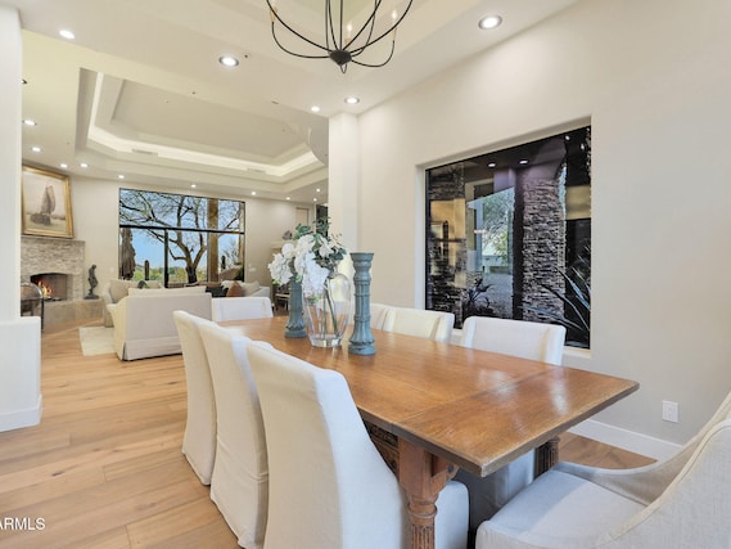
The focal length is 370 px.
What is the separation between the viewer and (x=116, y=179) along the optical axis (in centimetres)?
845

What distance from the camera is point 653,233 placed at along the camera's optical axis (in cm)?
230

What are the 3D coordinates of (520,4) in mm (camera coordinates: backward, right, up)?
(-2627, 1095, 1902)

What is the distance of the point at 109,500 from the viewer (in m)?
1.86

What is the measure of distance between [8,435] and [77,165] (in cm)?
658

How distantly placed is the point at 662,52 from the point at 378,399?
8.91 ft

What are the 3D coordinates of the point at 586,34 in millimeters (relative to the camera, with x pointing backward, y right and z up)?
(-2596, 1537, 1672)

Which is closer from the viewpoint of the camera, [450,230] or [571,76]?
[571,76]

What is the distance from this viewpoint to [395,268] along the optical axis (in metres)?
4.10

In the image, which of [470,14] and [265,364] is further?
[470,14]

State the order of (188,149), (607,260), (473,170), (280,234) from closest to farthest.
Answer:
(607,260) < (473,170) < (188,149) < (280,234)

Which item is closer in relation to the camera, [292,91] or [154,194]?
[292,91]

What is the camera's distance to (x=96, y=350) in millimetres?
5094

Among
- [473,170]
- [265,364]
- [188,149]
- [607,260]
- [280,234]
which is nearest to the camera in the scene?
[265,364]

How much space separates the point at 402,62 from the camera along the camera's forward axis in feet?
11.1

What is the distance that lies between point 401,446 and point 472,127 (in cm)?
300

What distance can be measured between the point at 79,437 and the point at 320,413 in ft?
8.32

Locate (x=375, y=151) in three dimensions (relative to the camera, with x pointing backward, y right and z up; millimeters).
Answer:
(-4352, 120, 1443)

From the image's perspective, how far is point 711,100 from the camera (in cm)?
210

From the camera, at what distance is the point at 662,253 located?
7.46 feet

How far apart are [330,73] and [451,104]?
3.95ft

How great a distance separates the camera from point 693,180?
2153mm

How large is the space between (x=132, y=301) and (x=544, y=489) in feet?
15.9
